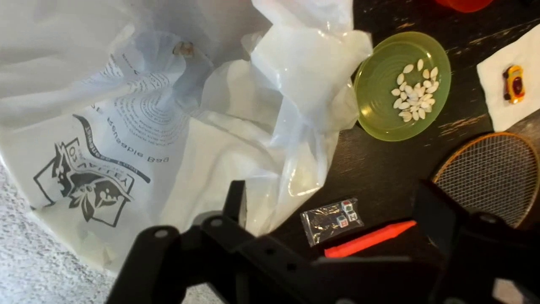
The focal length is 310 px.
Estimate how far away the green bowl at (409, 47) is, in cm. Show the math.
Actual span ≈ 18.8 cm
Opposite edges: (397, 34), (410, 137)
Span in pixels = √((410 - 397)² + (137 - 34)²) = 104 px
Distance = focal length × actual span / span in pixels = 310 × 18.8 / 104 = 56.0 cm
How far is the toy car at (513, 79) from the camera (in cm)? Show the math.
Actual span ≈ 7.3 cm
Opposite edges: (513, 65), (514, 103)
Span in pixels = √((514 - 513)² + (103 - 65)²) = 38 px
Distance = focal length × actual span / span in pixels = 310 × 7.3 / 38 = 59.6 cm
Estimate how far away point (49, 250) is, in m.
0.459
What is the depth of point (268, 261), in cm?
8.6
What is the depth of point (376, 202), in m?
0.628
